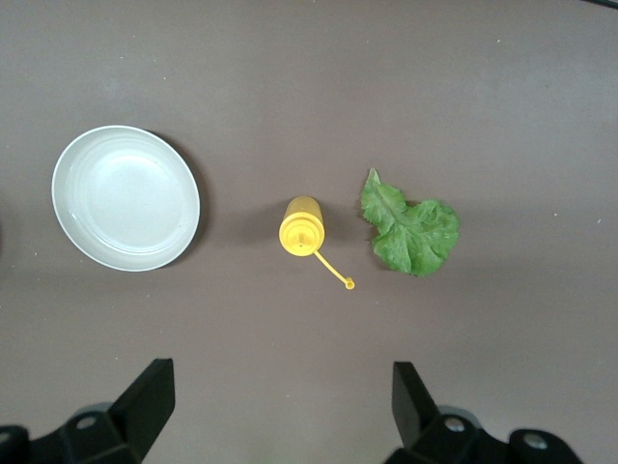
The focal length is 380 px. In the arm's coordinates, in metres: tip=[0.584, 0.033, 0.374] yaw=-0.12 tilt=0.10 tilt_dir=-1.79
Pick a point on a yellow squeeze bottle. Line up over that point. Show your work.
Yellow squeeze bottle: pixel (301, 231)
Where the gripper would land: (300, 244)
Error right in the image: about 0.001 m
Error up in the image: about 0.013 m
Image right, in the arm's axes = (cos(yaw), sin(yaw)) = (cos(-0.12), sin(-0.12)) = (0.993, -0.120)
Image up, in the arm's axes = (-sin(yaw), cos(yaw)) = (0.120, 0.993)
Move = error right * image right + error up * image up = 0.001 * (0.993, -0.120) + 0.013 * (0.120, 0.993) = (0.003, 0.013) m
Goal = tip + move = (0.584, 0.033) + (0.003, 0.013) = (0.587, 0.046) m
Length of the move = sqrt(0.003^2 + 0.013^2) = 0.013 m
Lined up before the move (within 0.02 m)? 0.013 < 0.02, so yes
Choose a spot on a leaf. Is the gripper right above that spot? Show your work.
Leaf: pixel (415, 241)
Where the gripper would land: (300, 244)
Error right in the image: about 0.159 m
Error up in the image: about -0.032 m
Image right, in the arm's axes = (cos(yaw), sin(yaw)) = (cos(-0.12), sin(-0.12)) = (0.993, -0.120)
Image up, in the arm's axes = (-sin(yaw), cos(yaw)) = (0.120, 0.993)
Move = error right * image right + error up * image up = 0.159 * (0.993, -0.120) + (-0.032) * (0.120, 0.993) = (0.154, -0.051) m
Goal = tip + move = (0.584, 0.033) + (0.154, -0.051) = (0.738, -0.018) m
Length of the move = sqrt(0.154^2 + (-0.051)^2) = 0.162 m
Lined up (within 0.02 m)? 0.162 >= 0.02, so no
